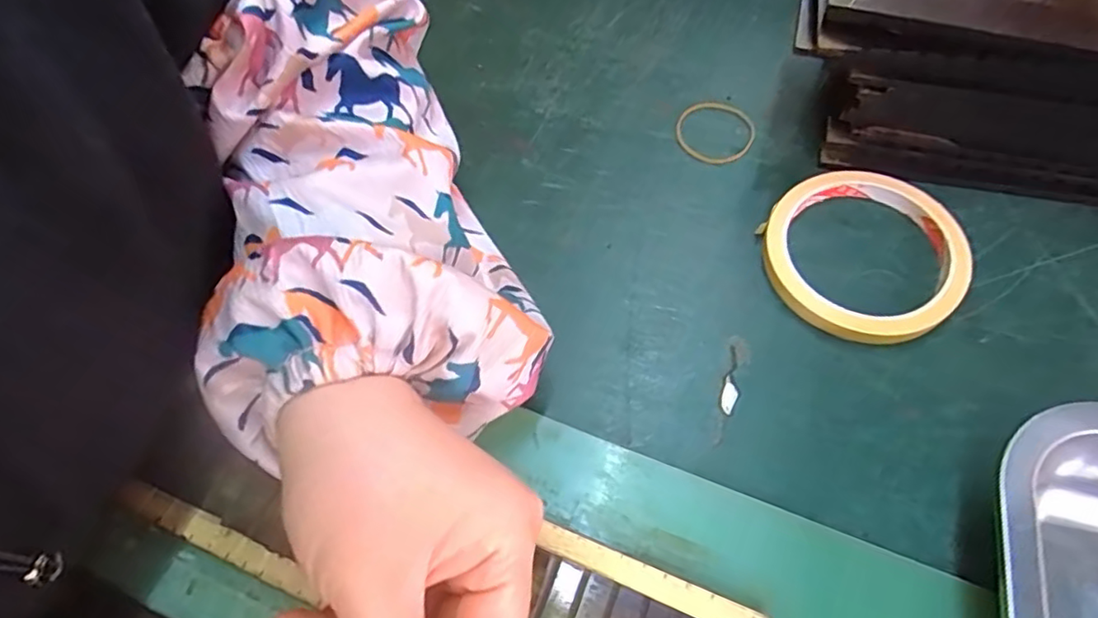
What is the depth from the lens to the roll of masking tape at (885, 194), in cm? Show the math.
Edge pixels: (762, 257), (972, 257)
True size across the view ~ 10.4 cm
Size in pixels = 972 - 762 = 210 px
Focal length ~ 600 px
Distance = focal length * true size / size in pixels = 600 * 10.4 / 210 = 29.7 cm
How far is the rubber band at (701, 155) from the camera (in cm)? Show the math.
Edge pixels: (674, 133), (756, 133)
True size across the view ~ 4.7 cm
Size in pixels = 756 - 674 = 82 px
Distance = focal length * true size / size in pixels = 600 * 4.7 / 82 = 34.4 cm
